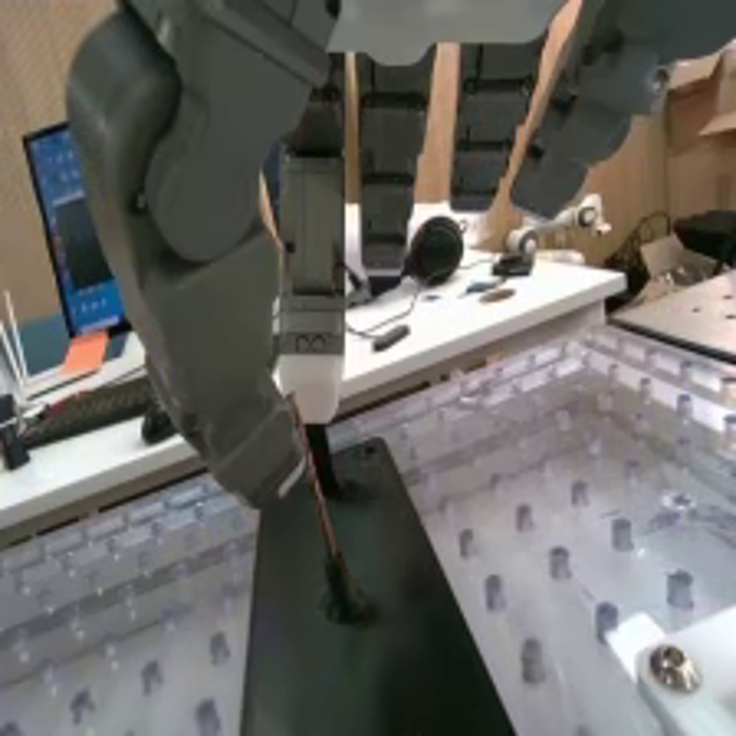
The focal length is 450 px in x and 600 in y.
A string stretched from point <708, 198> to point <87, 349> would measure 308.2 centimetres.
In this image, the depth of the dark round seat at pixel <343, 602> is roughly 14.9 centimetres.
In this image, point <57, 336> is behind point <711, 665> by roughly 210.7 centimetres.
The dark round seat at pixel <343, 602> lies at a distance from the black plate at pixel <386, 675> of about 2.7 centimetres.
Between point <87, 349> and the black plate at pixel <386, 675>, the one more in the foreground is the black plate at pixel <386, 675>.
